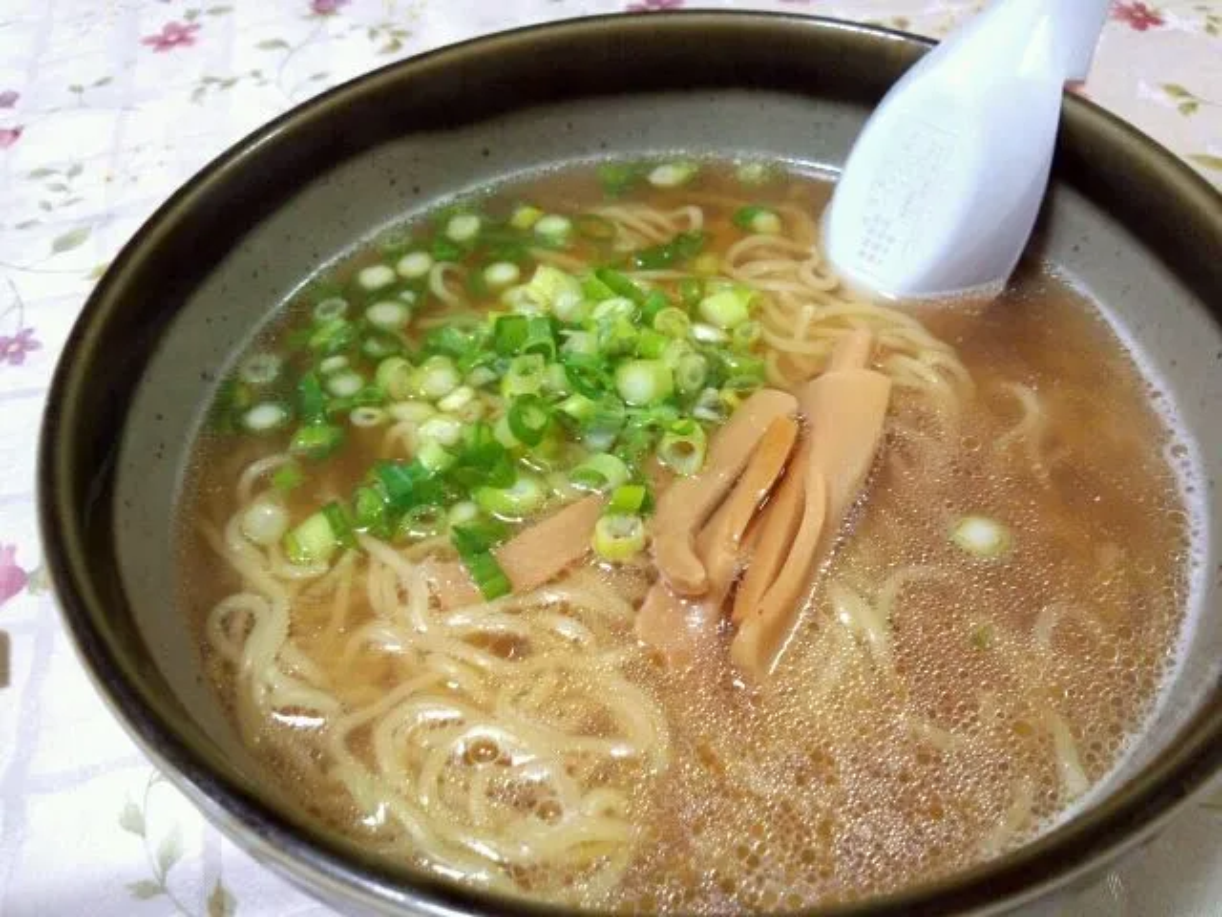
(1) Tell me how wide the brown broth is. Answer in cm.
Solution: 15.0 cm
